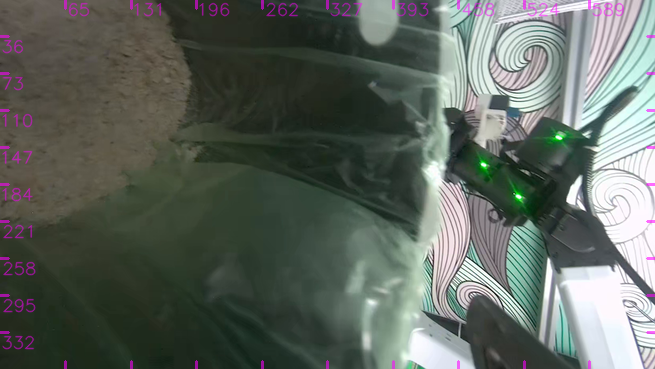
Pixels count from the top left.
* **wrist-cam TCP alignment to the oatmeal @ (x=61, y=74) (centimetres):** left: 16.8, then up: 5.5
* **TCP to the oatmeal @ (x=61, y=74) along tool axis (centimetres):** 10.5
